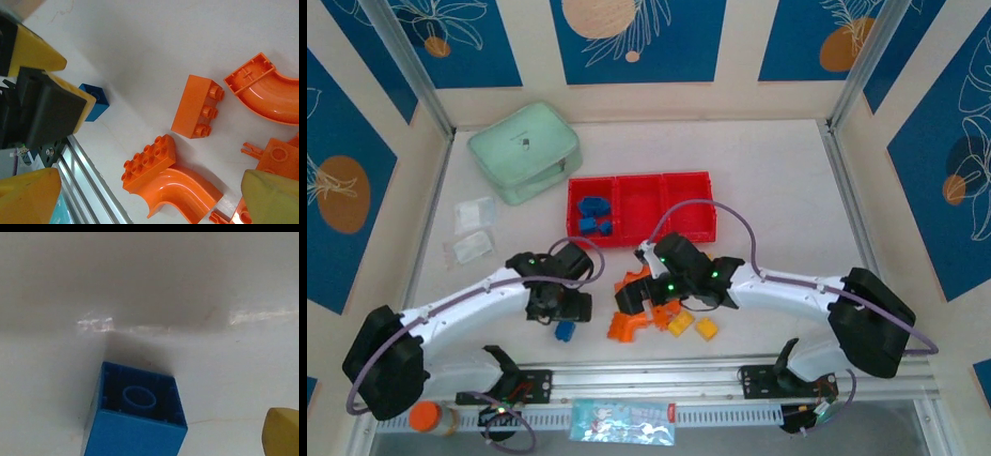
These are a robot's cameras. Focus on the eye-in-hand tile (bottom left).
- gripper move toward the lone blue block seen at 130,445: right: 0.1 cm, down: 1.9 cm, forward: 0.9 cm
